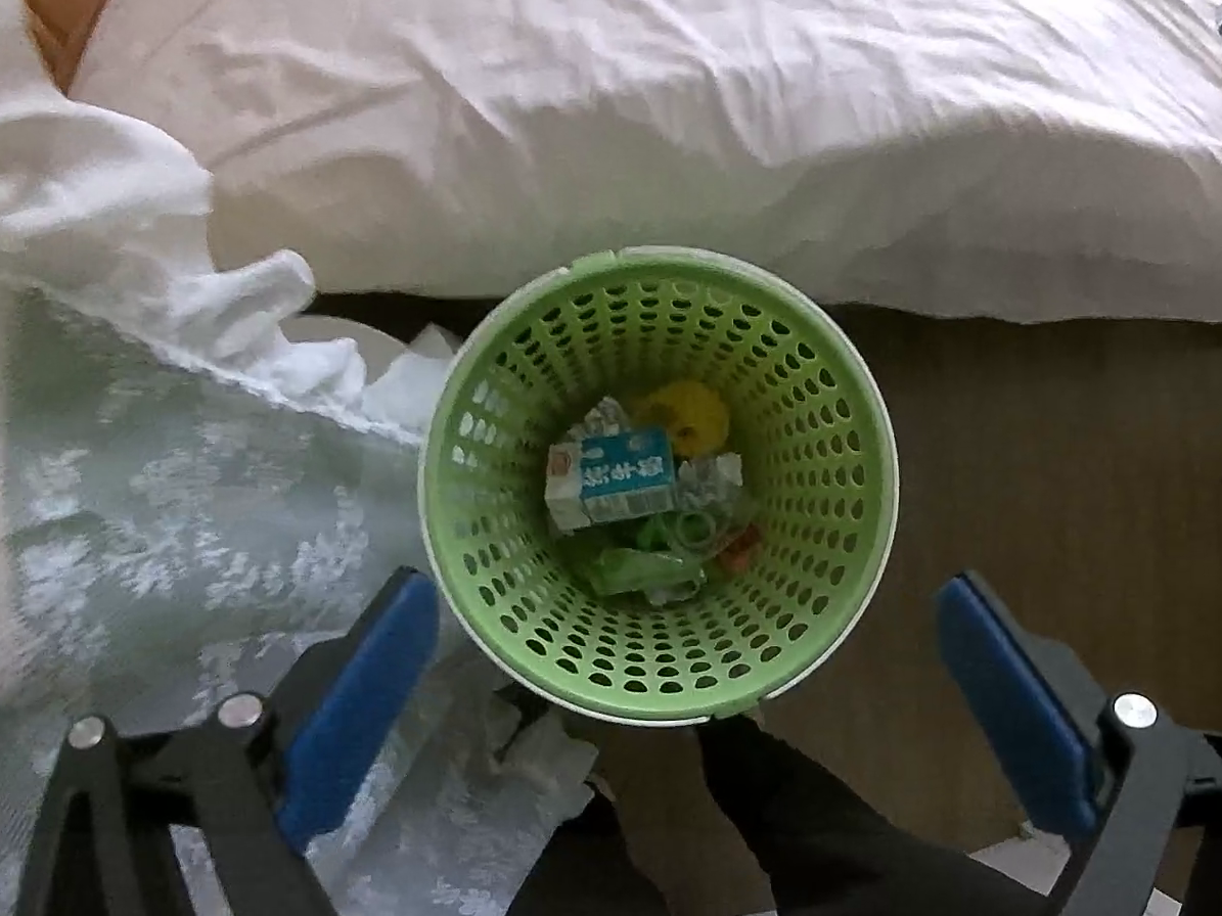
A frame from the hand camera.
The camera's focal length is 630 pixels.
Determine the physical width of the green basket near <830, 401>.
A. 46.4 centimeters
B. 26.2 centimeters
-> B
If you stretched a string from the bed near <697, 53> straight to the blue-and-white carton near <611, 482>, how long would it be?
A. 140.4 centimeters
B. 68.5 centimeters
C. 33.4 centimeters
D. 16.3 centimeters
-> C
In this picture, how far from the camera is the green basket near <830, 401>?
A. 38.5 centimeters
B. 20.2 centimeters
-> A
